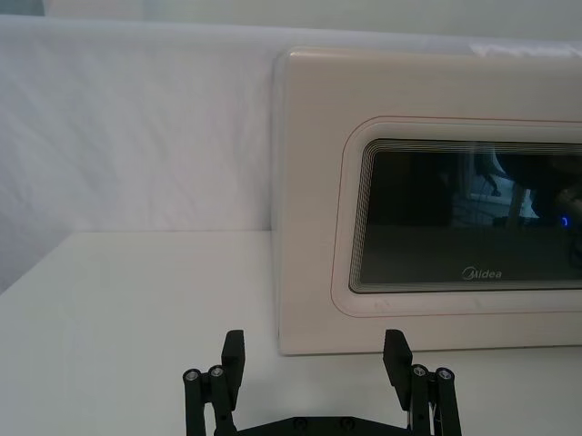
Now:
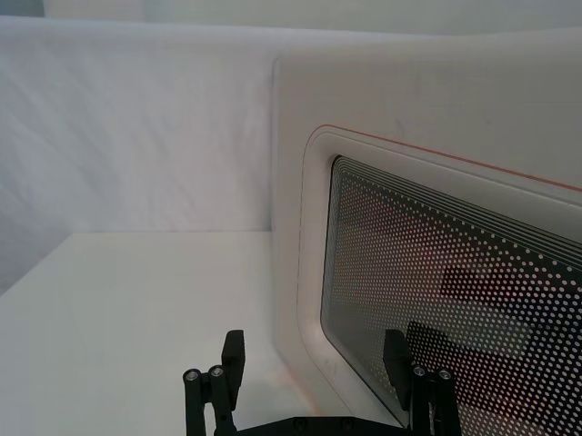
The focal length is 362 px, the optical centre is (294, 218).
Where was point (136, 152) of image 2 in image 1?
[136, 151]
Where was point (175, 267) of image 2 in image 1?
[175, 267]
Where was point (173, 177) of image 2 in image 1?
[172, 177]
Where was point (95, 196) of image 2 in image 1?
[95, 196]
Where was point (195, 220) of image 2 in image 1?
[194, 219]
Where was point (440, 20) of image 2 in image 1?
[439, 19]
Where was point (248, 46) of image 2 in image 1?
[248, 46]
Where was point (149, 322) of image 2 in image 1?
[149, 321]
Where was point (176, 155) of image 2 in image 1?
[176, 155]
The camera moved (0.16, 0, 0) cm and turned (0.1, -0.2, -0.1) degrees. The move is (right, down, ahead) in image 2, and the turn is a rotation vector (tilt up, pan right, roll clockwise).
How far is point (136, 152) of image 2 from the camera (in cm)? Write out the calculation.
In image 1: (136, 151)
Lens distortion: small
With the camera's turn undone = (136, 151) rotated by (-0.1, 0.2, 0.1) degrees = (138, 151)
Parallax in x = 138 - 136 = 2 px, too small to triangulate
Depth: about 50.5 cm
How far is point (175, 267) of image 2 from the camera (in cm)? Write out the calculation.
In image 1: (175, 267)
Lens distortion: small
With the camera's turn undone = (175, 267) rotated by (-0.1, 0.2, 0.1) degrees = (176, 267)
Parallax in x = 176 - 175 = 1 px, too small to triangulate
Depth: about 46.4 cm
